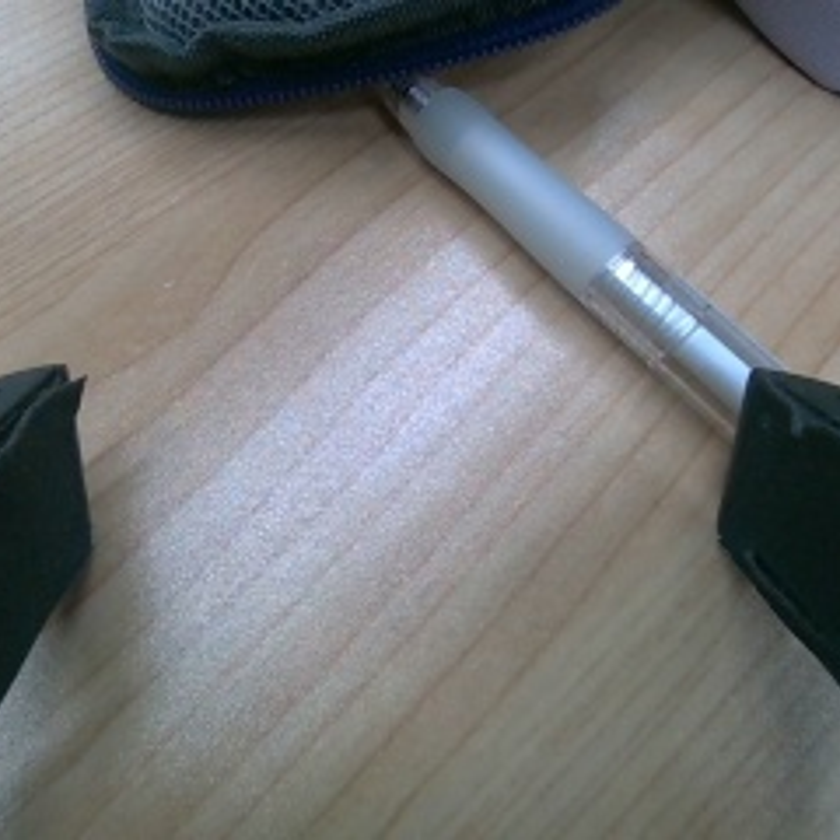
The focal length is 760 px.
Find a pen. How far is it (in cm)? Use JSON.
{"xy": [659, 313], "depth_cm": 10.5}
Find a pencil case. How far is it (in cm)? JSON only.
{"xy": [201, 57], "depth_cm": 11.5}
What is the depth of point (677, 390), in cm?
10.7
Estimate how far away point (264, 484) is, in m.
0.10
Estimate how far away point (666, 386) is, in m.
0.11
